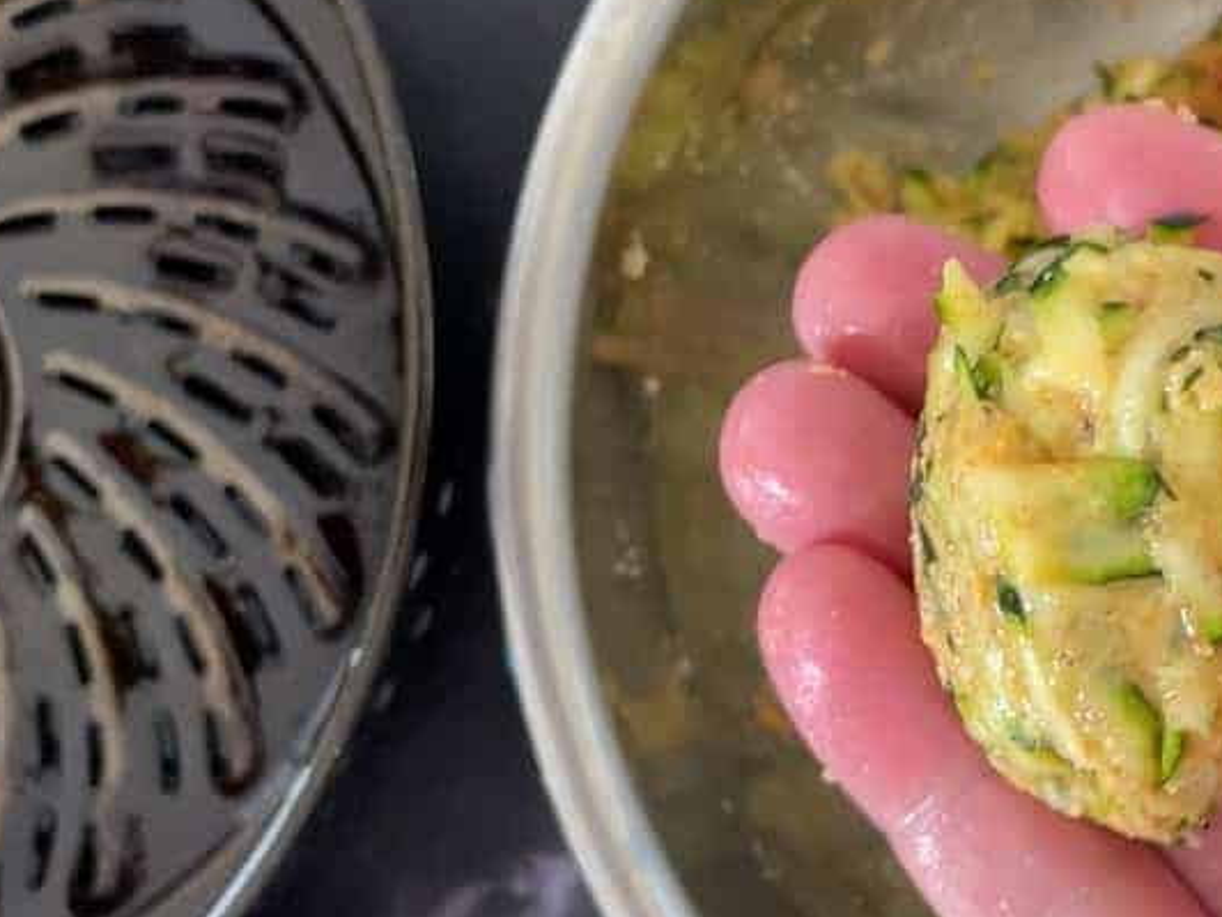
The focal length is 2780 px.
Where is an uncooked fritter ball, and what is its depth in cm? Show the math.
Location: (1133, 520)
Opposite edges: (1133, 237), (1133, 835)
Size in pixels = 835 - 237 = 598 px
Actual size ≈ 6.3 cm
Depth = focal length · actual size / size in pixels = 2780 · 6.3 / 598 = 29.3 cm
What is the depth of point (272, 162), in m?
0.356
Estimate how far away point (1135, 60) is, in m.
0.377
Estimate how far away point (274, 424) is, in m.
0.355
